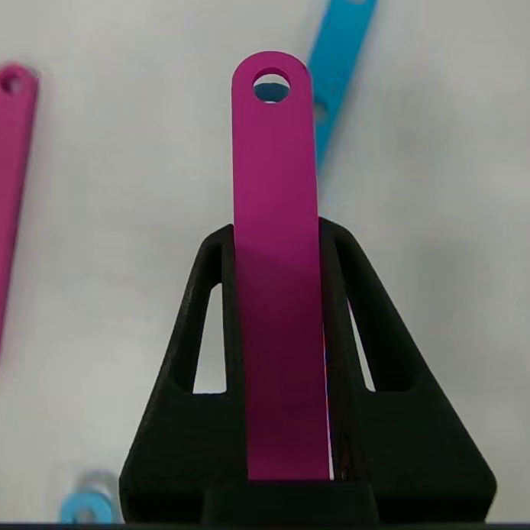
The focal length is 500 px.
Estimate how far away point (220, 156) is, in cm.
20.0
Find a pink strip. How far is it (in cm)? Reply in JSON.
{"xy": [275, 209], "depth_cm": 11.9}
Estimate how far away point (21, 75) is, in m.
0.202
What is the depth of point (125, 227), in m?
0.200
